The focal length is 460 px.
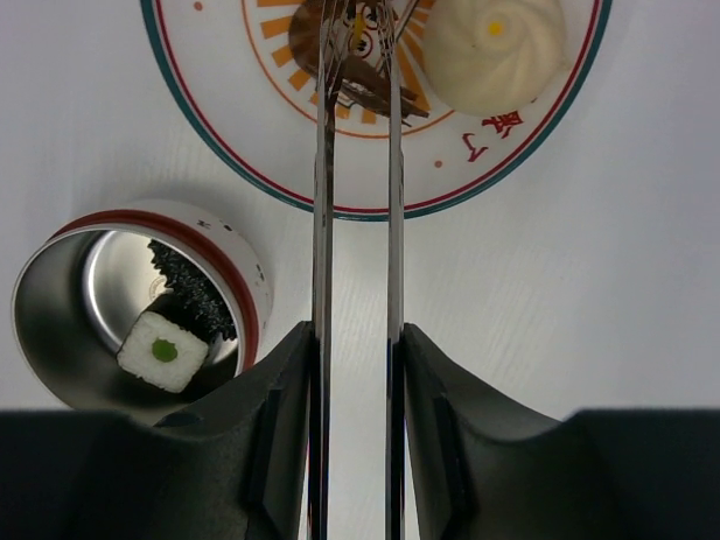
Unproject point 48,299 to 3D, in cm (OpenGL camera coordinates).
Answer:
(-15.6, -1.5, -22.7)

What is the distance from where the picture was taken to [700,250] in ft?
0.809

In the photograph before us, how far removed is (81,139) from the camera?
0.775 ft

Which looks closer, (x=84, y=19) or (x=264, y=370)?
(x=264, y=370)

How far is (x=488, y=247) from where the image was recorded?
24.9 cm

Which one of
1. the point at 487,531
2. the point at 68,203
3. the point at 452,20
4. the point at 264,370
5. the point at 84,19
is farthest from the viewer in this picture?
the point at 68,203

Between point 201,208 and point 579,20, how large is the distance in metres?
0.201

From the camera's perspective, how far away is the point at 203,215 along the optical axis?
0.230 metres

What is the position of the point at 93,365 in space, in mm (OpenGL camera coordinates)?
(-146, -53, -249)

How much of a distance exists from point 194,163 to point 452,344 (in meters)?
0.175

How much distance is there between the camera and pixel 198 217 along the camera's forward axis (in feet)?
0.733

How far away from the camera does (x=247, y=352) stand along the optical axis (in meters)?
0.220

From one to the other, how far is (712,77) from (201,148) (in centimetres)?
25.4

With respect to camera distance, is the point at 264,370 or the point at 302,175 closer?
the point at 264,370

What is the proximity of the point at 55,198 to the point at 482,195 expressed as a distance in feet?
0.755

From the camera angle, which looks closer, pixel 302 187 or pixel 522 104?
pixel 522 104

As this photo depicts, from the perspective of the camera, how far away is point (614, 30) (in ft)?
0.698

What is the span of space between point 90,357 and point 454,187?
215 millimetres

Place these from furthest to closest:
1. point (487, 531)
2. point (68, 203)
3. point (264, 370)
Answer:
point (68, 203)
point (264, 370)
point (487, 531)

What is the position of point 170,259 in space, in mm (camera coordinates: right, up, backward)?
(-94, 5, -227)

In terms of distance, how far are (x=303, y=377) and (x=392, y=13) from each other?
17.3 cm

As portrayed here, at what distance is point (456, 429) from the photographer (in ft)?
0.219

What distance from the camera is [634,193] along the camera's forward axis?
0.237 meters
